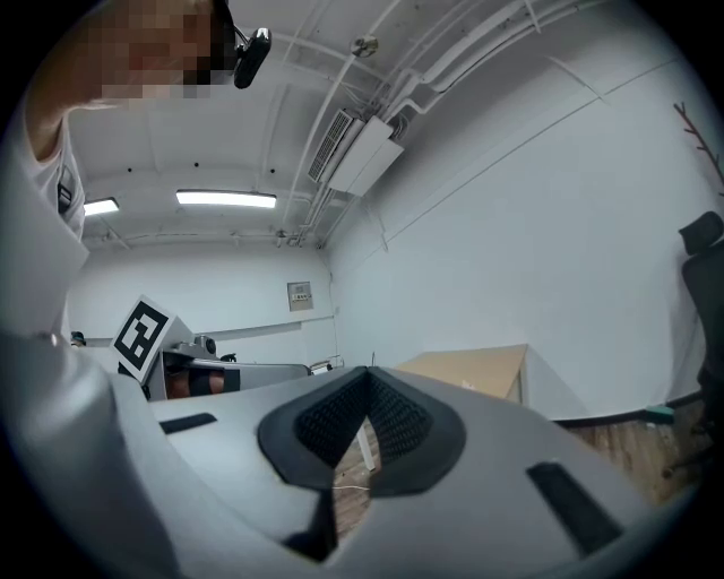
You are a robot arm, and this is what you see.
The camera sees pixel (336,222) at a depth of 2.79 metres.
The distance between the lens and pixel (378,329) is 2.28 metres.
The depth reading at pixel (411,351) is 1.81 metres.
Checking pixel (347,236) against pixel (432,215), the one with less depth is pixel (432,215).
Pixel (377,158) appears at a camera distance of 1.57 metres.
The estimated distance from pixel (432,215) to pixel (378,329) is 1.56 metres.
